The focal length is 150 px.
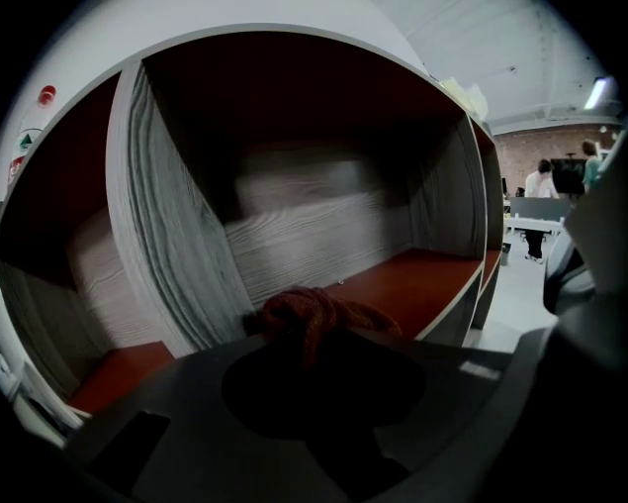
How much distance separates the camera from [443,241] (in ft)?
0.663

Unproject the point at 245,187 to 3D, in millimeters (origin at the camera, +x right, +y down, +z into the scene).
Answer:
(-80, -75, 158)

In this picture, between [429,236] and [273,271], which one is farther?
[429,236]

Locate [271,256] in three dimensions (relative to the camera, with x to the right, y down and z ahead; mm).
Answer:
(-53, 7, 181)

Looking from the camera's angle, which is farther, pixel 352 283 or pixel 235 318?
pixel 352 283

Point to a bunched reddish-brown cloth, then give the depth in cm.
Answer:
(314, 312), 10.1 cm

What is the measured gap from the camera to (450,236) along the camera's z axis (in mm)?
188

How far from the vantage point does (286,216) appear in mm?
180

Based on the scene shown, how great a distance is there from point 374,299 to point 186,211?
185 mm

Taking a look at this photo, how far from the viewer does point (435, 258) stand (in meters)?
0.196

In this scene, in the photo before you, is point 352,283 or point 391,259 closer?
point 352,283

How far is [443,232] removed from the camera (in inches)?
7.80

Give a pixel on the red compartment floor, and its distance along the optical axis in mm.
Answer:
(413, 280), 165 mm

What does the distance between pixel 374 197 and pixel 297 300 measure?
19.9 centimetres

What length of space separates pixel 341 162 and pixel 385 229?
0.127 meters

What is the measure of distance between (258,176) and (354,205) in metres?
0.136

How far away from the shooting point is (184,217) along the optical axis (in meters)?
0.070

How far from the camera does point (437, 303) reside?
0.116 metres

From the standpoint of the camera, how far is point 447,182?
0.540 ft
